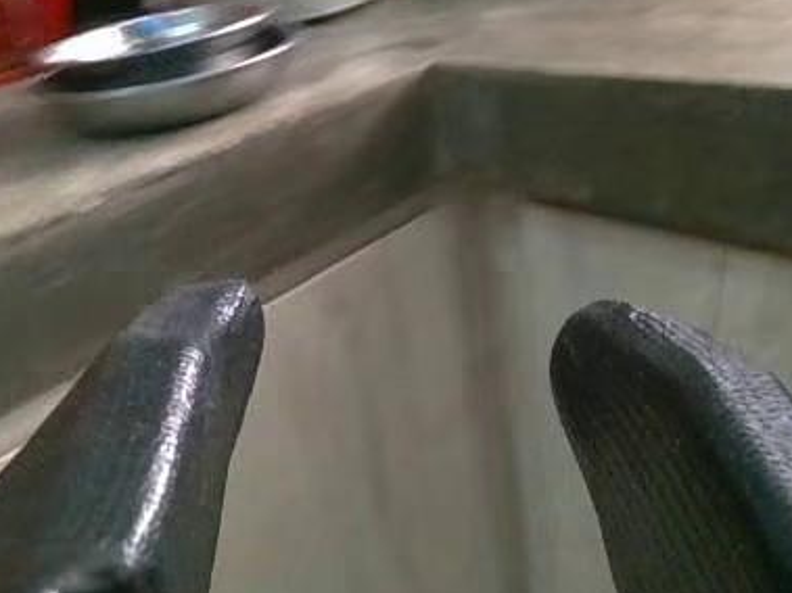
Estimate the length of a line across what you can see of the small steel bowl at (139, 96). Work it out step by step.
Physical size ≈ 12.8 cm
Endpoints: (59, 116), (286, 61)
Apparent size = sqrt((286 - 59)^2 + (116 - 61)^2) = 234 px
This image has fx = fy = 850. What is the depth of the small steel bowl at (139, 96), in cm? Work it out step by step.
Depth = focal length * physical size / apparent size = 850 * 12.8 / 234 = 46.5 cm
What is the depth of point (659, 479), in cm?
7.5
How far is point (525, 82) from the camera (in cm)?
45.1
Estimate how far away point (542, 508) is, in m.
0.646
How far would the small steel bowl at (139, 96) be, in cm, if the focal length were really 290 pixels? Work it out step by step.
Depth = focal length * physical size / apparent size = 290 * 12.8 / 234 = 15.9 cm
